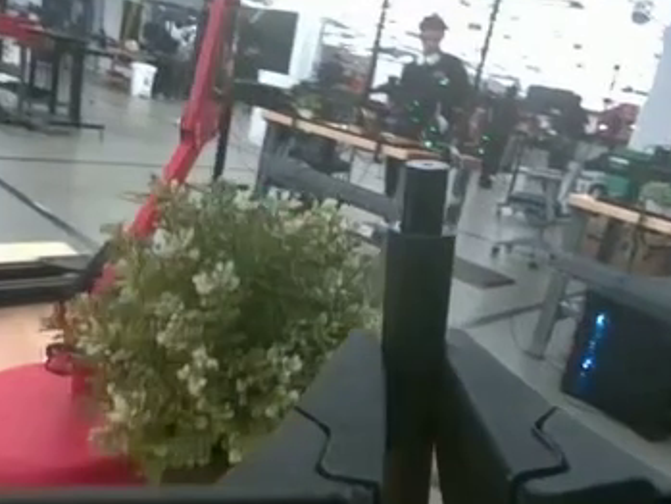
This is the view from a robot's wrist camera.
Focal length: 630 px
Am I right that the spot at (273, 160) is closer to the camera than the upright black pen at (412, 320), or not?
no
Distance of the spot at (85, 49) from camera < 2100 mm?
no
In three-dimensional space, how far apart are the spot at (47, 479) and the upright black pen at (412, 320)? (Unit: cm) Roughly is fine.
35 cm
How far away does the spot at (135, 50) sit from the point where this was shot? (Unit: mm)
4649 mm
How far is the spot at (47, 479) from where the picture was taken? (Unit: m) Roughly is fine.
0.37 m
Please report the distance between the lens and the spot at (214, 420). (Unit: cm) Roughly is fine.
28 cm
